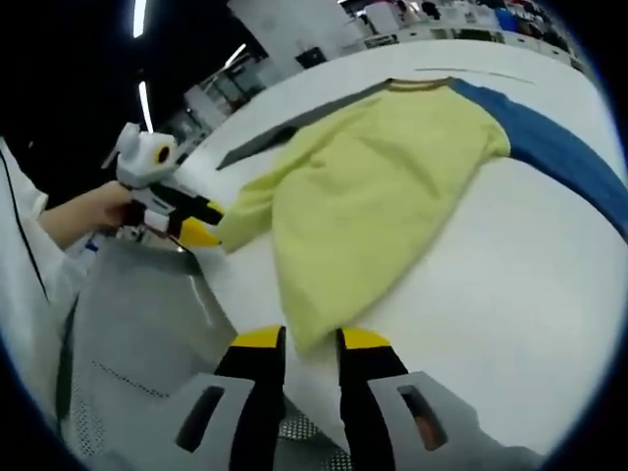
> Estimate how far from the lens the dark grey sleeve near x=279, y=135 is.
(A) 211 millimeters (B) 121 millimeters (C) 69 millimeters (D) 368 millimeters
D
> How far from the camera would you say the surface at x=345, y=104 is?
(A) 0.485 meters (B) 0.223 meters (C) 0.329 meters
C
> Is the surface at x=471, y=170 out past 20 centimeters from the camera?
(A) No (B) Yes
A
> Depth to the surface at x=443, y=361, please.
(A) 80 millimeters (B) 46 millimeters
A
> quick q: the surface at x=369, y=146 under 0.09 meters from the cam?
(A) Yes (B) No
B
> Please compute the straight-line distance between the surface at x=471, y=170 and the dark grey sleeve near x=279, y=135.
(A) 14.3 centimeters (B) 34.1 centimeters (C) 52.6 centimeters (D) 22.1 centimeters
B
